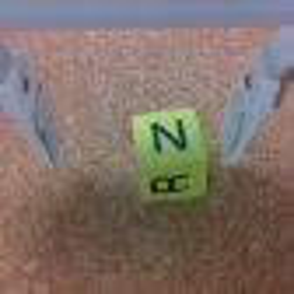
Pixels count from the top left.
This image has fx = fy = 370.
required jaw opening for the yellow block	32 mm
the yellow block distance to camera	170 mm
